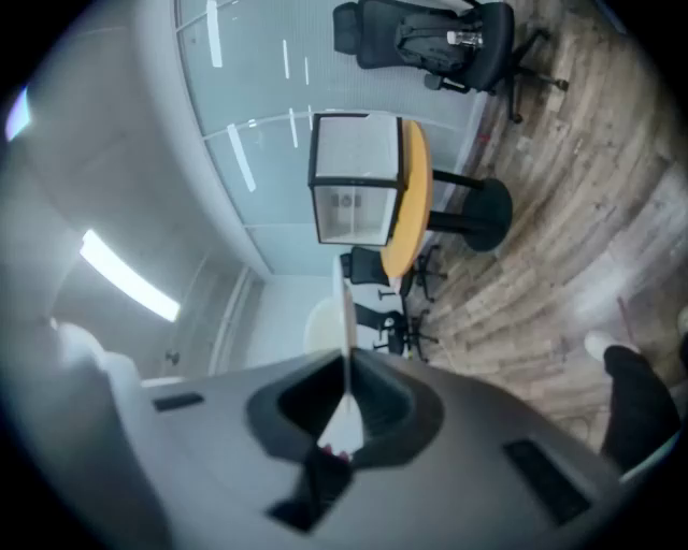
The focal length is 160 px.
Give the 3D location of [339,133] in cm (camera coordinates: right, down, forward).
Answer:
(-3.7, -65.2, 62.8)

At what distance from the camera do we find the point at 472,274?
109.3 cm

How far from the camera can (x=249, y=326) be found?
2293 mm

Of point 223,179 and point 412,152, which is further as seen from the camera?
point 223,179

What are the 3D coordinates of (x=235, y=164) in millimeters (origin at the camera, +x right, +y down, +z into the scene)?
(-1041, -1001, 1176)

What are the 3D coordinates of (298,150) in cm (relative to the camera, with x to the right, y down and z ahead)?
(-39.9, -99.0, 111.7)

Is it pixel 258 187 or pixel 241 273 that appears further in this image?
pixel 241 273

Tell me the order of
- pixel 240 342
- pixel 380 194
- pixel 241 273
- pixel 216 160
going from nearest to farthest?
pixel 380 194 → pixel 216 160 → pixel 240 342 → pixel 241 273

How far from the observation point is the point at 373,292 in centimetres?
256.4

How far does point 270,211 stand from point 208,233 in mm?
1187

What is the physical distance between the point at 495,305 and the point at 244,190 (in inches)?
93.54

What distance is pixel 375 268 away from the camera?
6.431 ft

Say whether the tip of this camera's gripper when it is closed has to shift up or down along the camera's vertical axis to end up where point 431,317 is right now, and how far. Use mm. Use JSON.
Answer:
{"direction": "down", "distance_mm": 472}

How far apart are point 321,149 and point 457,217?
796 mm

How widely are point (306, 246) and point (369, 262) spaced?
83.3cm

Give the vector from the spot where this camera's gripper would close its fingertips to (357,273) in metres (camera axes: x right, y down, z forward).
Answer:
(0.139, -0.027, 1.913)

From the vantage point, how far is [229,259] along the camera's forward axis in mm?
2358

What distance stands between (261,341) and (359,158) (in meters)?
2.565

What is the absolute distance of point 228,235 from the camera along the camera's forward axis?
6.307ft

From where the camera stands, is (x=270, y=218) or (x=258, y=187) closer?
(x=258, y=187)

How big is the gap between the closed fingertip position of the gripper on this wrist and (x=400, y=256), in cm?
77.3

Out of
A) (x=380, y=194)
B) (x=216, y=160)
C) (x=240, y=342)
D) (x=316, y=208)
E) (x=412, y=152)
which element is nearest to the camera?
(x=412, y=152)

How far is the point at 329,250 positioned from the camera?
211.1cm

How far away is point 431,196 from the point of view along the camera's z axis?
51.9 cm

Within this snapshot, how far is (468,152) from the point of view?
38.57 inches

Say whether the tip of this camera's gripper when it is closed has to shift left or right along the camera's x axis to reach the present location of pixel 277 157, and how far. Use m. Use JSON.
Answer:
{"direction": "left", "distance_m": 0.584}

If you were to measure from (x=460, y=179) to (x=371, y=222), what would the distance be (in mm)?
718
